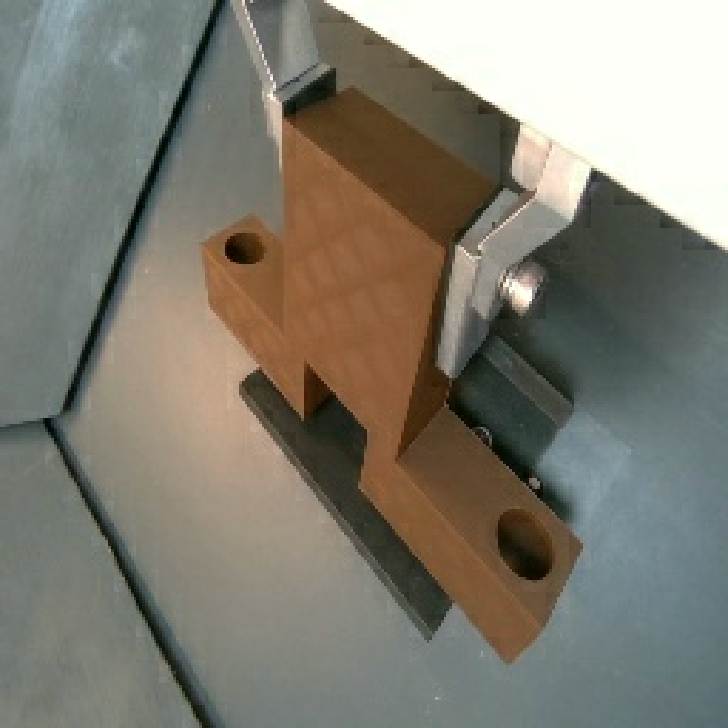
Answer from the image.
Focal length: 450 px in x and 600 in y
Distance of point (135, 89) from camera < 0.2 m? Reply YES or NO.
NO
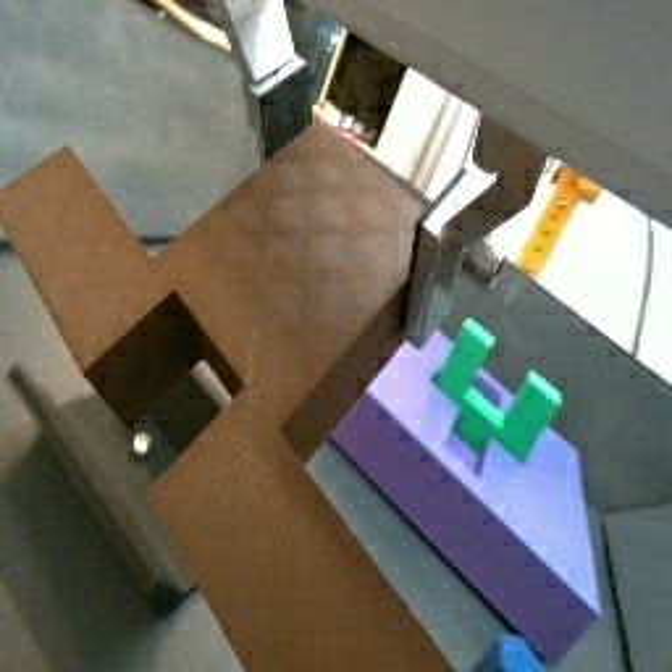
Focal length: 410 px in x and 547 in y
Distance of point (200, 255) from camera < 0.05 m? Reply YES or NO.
NO
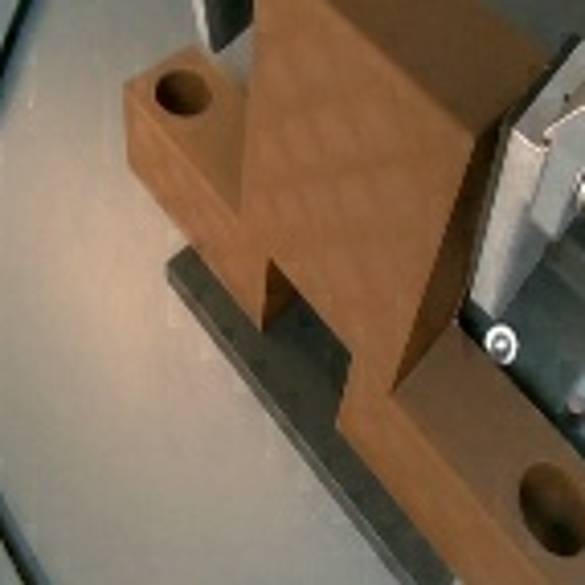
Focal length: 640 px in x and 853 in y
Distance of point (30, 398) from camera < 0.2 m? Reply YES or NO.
NO
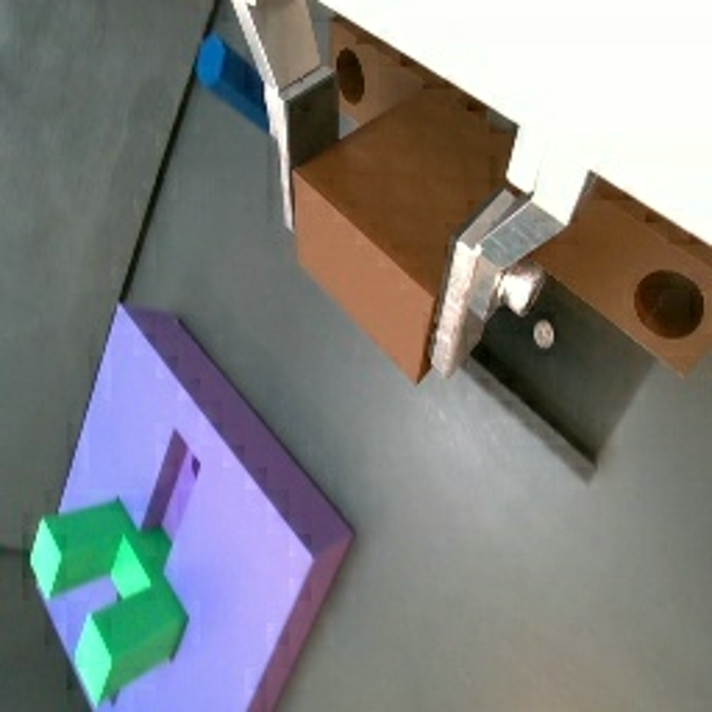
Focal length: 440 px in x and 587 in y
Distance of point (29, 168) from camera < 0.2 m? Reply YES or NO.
NO
